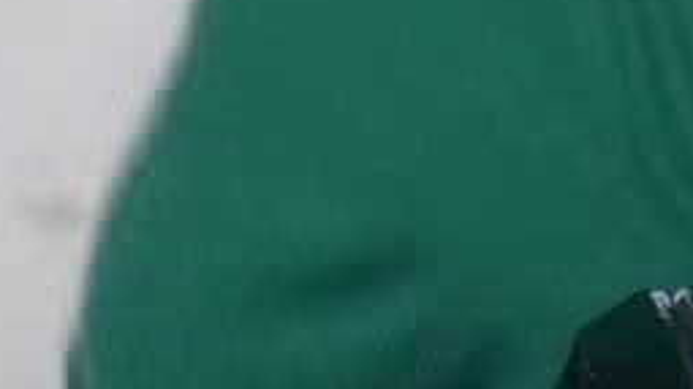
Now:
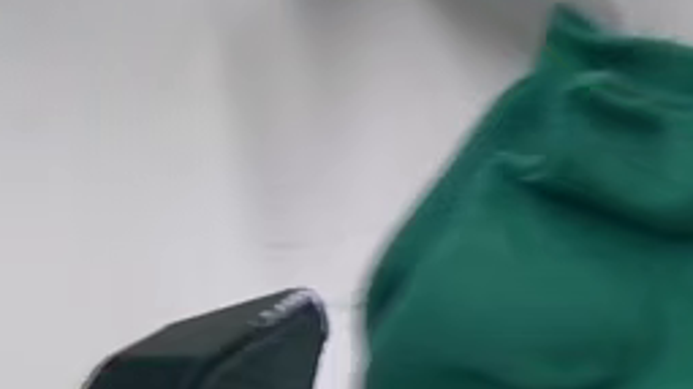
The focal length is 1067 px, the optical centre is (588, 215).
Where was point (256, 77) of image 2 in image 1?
out of view
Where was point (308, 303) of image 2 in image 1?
on the gripper
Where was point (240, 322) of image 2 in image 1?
on the gripper
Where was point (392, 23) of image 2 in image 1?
out of view
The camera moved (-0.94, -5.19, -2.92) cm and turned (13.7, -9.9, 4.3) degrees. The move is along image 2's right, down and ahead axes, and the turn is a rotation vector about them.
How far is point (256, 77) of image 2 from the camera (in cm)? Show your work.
Same point in image 1: out of view, so can't triangulate
Depth by eye ~ 25.0 cm
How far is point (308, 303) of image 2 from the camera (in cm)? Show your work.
Same point in image 1: it moves with the camera, so can't triangulate
Depth by eye ~ 10.1 cm
